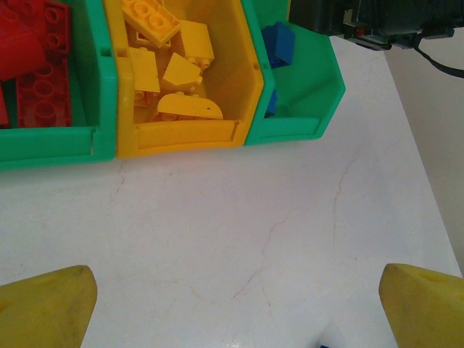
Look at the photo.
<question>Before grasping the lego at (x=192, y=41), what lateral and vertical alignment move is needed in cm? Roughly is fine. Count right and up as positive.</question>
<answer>[-4, +7]</answer>
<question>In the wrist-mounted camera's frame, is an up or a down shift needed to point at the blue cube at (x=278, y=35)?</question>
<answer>up</answer>
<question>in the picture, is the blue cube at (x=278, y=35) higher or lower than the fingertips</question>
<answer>higher</answer>
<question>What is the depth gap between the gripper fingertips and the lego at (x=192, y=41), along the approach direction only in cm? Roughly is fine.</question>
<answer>23</answer>
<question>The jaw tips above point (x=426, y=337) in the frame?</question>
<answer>yes</answer>
